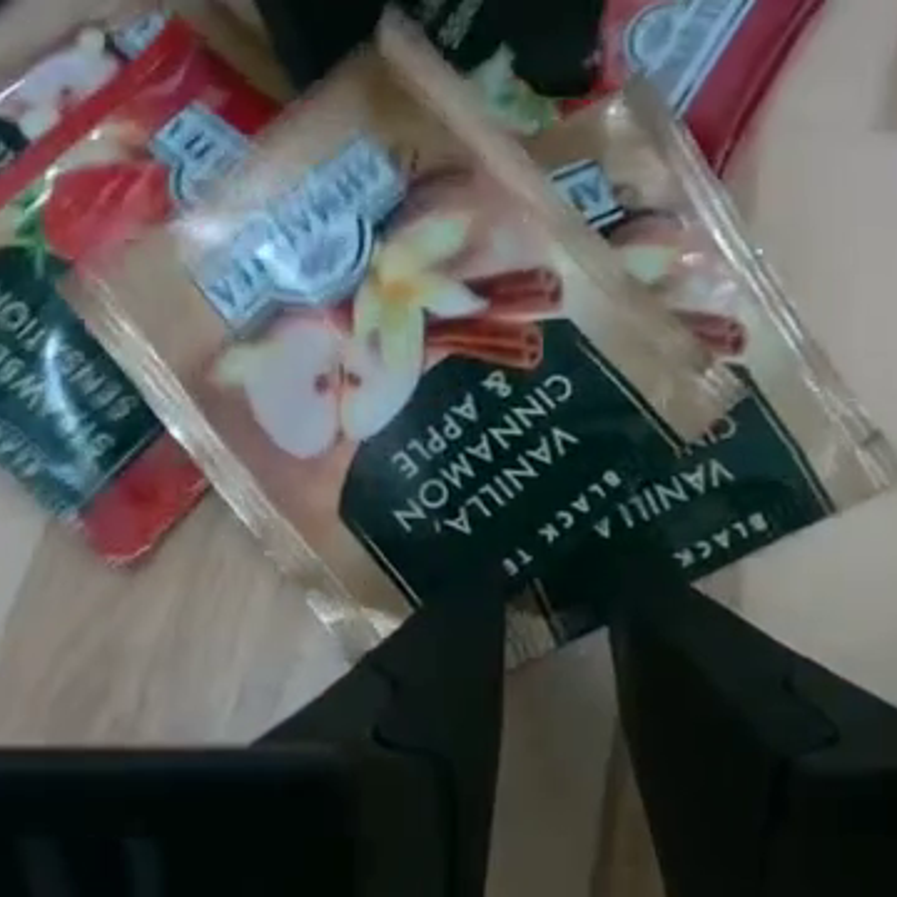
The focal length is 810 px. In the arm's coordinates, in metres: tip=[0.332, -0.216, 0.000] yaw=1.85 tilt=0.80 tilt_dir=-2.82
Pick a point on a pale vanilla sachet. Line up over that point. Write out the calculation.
Pale vanilla sachet: pixel (484, 402)
Going straight down, the gripper lands at: (563, 603)
Offset right in the picture ≈ -0.010 m
Offset up in the picture ≈ 0.027 m
Picture right, in the arm's axes = (cos(yaw), sin(yaw)) = (cos(1.85), sin(1.85)) = (-0.276, 0.961)
Picture up, in the arm's axes = (-sin(yaw), cos(yaw)) = (-0.961, -0.276)
Move = offset right * picture right + offset up * picture up = -0.010 * (-0.276, 0.961) + 0.027 * (-0.961, -0.276) = (-0.023, -0.017) m
Goal = tip + move = (0.332, -0.216) + (-0.023, -0.017) = (0.309, -0.233) m
Length of the move = sqrt((-0.023)^2 + (-0.017)^2) = 0.029 m
Already lined up (within 0.02 m)? 0.029 >= 0.02, so no
